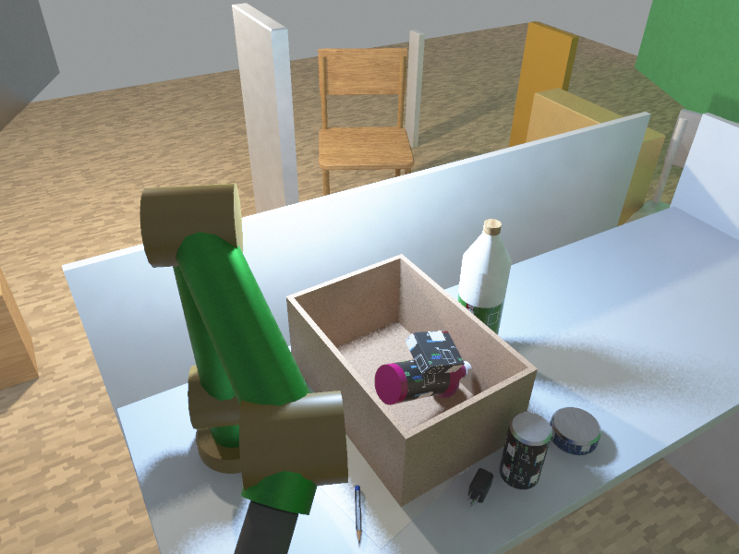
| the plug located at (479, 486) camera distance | 96.2 cm |
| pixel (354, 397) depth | 98.9 cm |
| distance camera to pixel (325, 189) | 284.0 cm |
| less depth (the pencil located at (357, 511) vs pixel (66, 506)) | the pencil located at (357, 511) |
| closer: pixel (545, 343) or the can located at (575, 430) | the can located at (575, 430) |
